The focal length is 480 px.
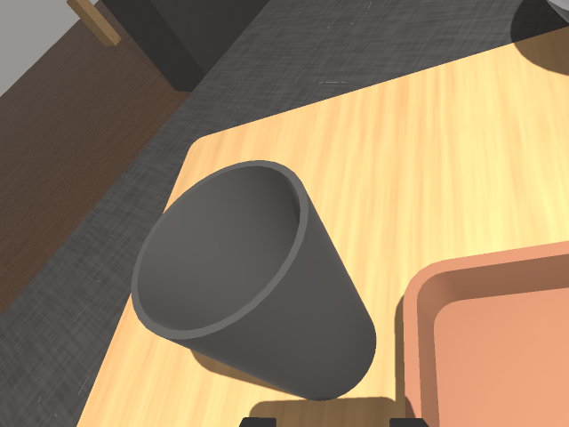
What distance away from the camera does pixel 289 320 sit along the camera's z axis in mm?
158

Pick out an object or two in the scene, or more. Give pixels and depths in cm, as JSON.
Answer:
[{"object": "cup", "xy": [234, 262], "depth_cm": 22.1}]

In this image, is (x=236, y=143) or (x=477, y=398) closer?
(x=477, y=398)

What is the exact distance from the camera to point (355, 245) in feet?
0.865

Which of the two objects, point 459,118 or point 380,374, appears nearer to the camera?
point 380,374

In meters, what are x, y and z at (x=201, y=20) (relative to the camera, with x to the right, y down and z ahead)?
(-0.338, -0.787, 1.950)

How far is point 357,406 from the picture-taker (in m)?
0.209

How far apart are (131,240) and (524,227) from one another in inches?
11.01

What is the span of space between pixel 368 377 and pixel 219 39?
2010mm

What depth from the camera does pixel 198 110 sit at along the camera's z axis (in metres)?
0.454

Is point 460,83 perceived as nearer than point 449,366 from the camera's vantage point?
No

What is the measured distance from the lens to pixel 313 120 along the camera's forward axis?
352mm

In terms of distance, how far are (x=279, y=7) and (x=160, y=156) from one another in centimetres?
20.8

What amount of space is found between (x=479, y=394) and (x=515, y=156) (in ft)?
0.410

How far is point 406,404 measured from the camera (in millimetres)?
172

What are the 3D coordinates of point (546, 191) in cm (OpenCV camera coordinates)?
(12.4, -1.0, 22.7)

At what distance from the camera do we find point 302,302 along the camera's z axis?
0.520 ft

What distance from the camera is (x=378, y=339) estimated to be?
0.224m
